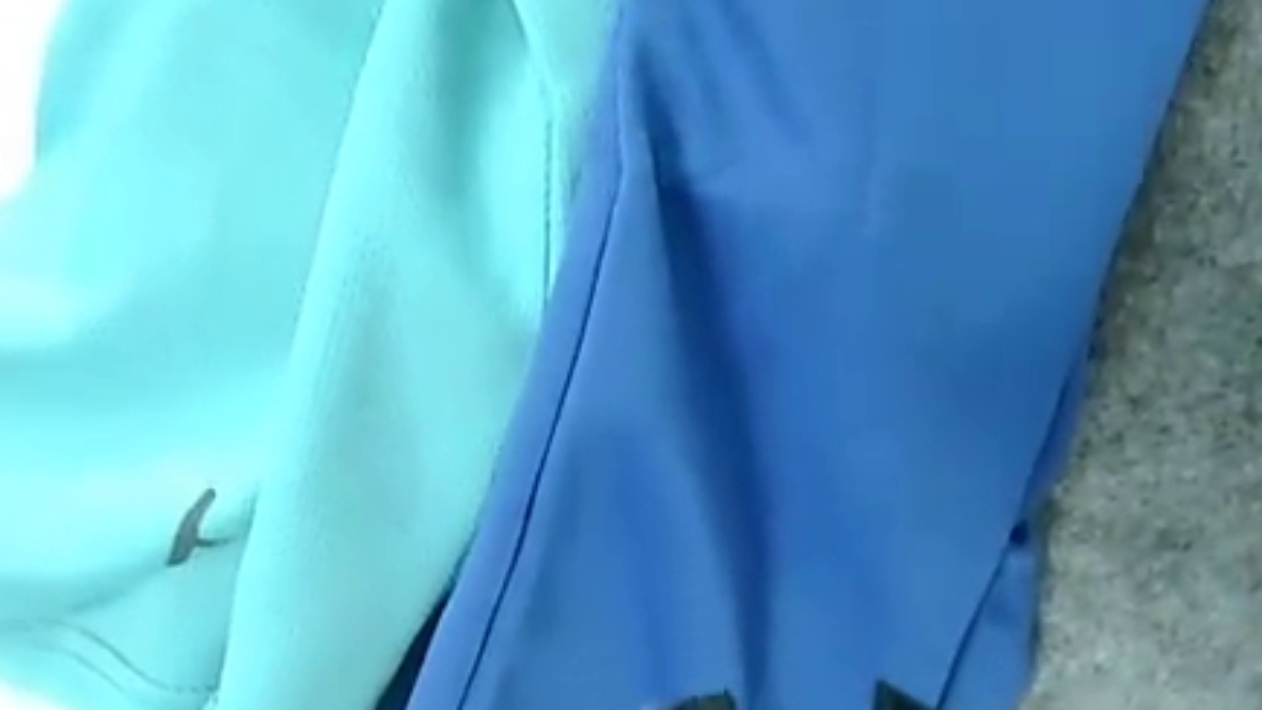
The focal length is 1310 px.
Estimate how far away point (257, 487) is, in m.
0.182
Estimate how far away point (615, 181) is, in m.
0.167
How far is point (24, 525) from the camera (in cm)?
19.4
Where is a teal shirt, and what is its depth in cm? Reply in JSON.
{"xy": [207, 376], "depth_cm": 18.4}
